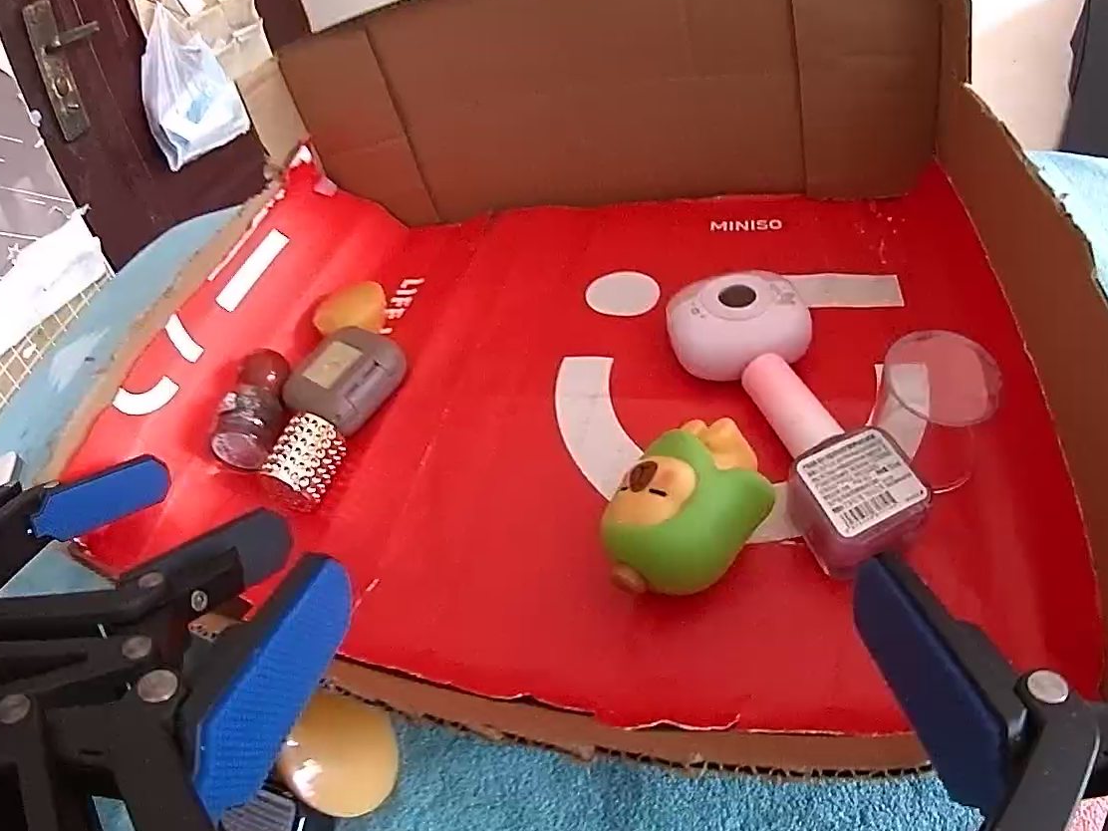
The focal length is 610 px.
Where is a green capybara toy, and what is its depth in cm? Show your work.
Pixel: (694, 497)
Opposite edges: (628, 589), (741, 434)
Span in the image = sqrt((741 - 628)**2 + (589 - 434)**2) = 192 px
Physical span ~ 5.0 cm
Depth = focal length * physical span / span in the image = 610 * 5.0 / 192 = 15.9 cm
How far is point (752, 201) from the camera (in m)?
0.297
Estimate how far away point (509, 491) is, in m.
0.200
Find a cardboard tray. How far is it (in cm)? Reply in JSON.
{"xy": [749, 61], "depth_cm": 24.7}
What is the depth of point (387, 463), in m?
0.219
